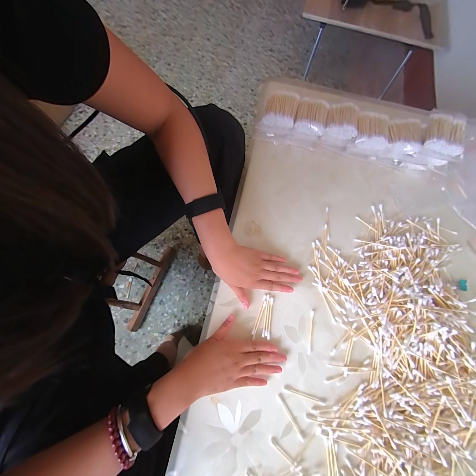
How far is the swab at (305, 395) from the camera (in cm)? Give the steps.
Edges: (283, 387), (326, 402)
Actual size ≈ 7.1 cm
Size in pixels = √((326 − 283)² + (402 − 387)²) = 46 px
Focal length ≈ 200 px
Depth = focal length × actual size ÷ size in pixels = 200 × 7.1 ÷ 46 = 30.9 cm
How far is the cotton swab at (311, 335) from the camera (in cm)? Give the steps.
Edges: (312, 309), (308, 355)
Actual size ≈ 7.9 cm
Size in pixels = √((312 − 308)² + (355 − 309)²) = 46 px
Depth = focal length × actual size ÷ size in pixels = 200 × 7.9 ÷ 46 = 34.3 cm
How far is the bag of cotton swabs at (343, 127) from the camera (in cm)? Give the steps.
Edges: (341, 103), (341, 146)
Actual size ≈ 9.1 cm
Size in pixels = 146 − 103 = 43 px
Depth = focal length × actual size ÷ size in pixels = 200 × 9.1 ÷ 43 = 42.3 cm
